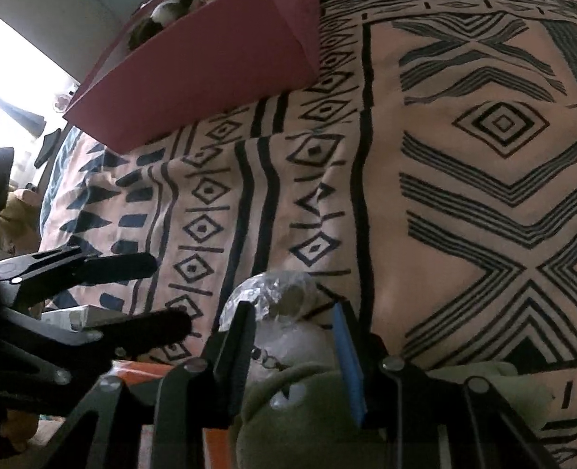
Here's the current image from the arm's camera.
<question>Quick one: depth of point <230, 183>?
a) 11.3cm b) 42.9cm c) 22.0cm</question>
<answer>c</answer>
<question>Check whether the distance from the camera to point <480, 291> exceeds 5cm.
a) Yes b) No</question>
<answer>a</answer>
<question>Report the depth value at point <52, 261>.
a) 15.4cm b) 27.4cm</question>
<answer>a</answer>
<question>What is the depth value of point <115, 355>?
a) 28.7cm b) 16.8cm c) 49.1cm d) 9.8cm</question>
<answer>d</answer>
